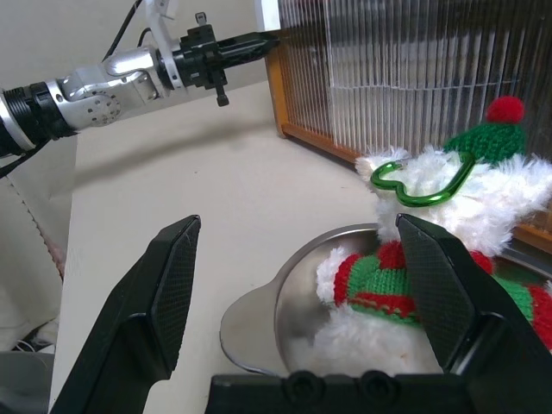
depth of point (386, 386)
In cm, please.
Approximately 5.9 cm.

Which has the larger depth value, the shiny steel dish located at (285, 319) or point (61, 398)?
Farther: the shiny steel dish located at (285, 319)

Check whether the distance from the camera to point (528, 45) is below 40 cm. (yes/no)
Yes

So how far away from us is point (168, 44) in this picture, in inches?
I'd estimate 13.8 in.

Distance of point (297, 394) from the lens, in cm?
The camera is 6.0 cm from point (297, 394).

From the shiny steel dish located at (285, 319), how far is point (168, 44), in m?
I get 0.312 m.

